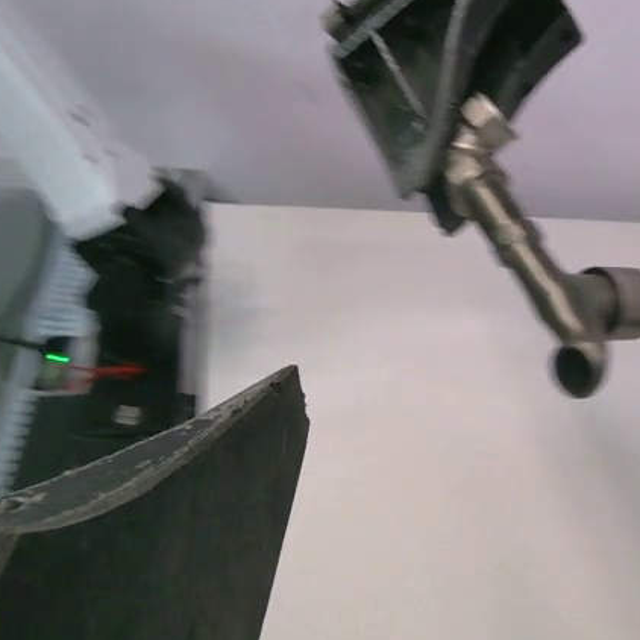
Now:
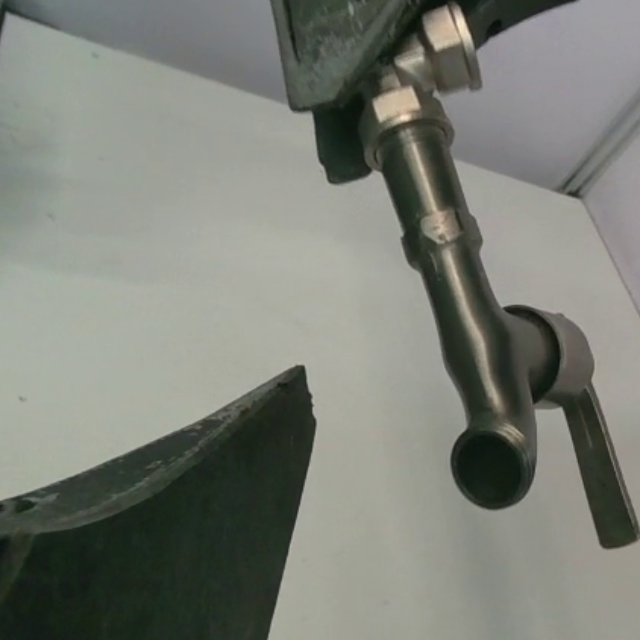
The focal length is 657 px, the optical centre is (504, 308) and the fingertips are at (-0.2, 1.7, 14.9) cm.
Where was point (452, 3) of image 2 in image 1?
[477, 93]
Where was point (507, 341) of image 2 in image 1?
[575, 291]
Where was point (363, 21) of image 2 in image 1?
[426, 130]
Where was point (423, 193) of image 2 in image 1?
[494, 215]
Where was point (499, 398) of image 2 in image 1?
[574, 323]
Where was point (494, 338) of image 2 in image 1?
[564, 288]
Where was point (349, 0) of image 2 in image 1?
[413, 121]
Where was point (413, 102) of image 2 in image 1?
[473, 164]
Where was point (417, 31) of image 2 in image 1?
[461, 120]
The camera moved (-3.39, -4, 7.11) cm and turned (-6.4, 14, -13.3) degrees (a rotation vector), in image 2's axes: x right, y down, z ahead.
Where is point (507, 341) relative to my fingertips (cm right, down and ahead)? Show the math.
Same point in image 1: (575, 291)
Lens distortion: small
With the camera's turn undone = (575, 291) rotated by (6.4, -14, 13.3) degrees = (426, 215)
Parallax in y = 215 - 341 = -126 px
Pixels from centre = 215 - 308 = -93 px
Depth = (focal length * move down - pixels from centre * move ahead) / parallax = (657 * (-4) - (-93) * 7.11) / (-126) = (-2628 - (-661.23)) / (-126) = -1966.77 / (-126) = 15.6 cm
Right of the camera = (x - centre x) * depth / focal length = (507 - 504) * 15.6 / 657 = 0.1 cm
Down from the camera = (y - centre y) * depth / focal length = (341 - 308) * 15.6 / 657 = 0.8 cm
From the fingertips = (right, down, depth) - fingertips = (0.1, 0.8, 15.6) - (-0.2, 1.7, 14.9) = (0.3, -0.9, 0.7) cm
Between the fingers? maybe
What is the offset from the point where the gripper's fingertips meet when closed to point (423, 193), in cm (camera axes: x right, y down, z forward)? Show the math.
Same point in image 1: (494, 215)
Lens distortion: small
With the camera's turn undone = (494, 215) rotated by (6.4, -14, 13.3) degrees = (361, 116)
Parallax in y = 116 - 193 = -77 px
Pixels from centre = 116 - 308 = -192 px
Depth = (focal length * move down - pixels from centre * move ahead) / parallax = (657 * (-4) - (-192) * 7.11) / (-77) = (-2628 - (-1365.12)) / (-77) = -1262.88 / (-77) = 16.4 cm
Right of the camera = (x - centre x) * depth / focal length = (423 - 504) * 16.4 / 657 = -2.0 cm
Down from the camera = (y - centre y) * depth / focal length = (193 - 308) * 16.4 / 657 = -2.9 cm
From the fingertips = (right, down, depth) - fingertips = (-2.0, -2.9, 16.4) - (-0.2, 1.7, 14.9) = (-1.8, -4.6, 1.5) cm
Between the fingers? no
